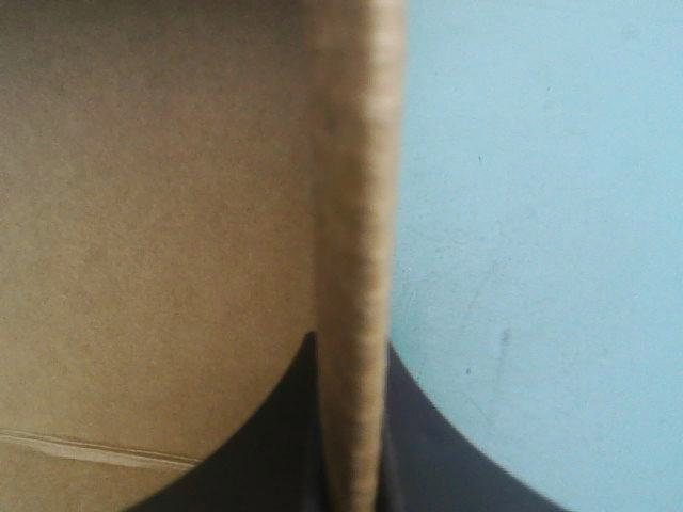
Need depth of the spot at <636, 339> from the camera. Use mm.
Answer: Around 379mm.
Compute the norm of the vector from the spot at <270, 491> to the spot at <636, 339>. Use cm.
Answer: Around 38.8cm.
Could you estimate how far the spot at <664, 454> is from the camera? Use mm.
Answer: Around 353mm.
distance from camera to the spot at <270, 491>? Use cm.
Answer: Around 6.2cm.
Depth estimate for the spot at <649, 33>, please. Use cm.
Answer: Around 46.3cm.
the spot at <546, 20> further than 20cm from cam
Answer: Yes.
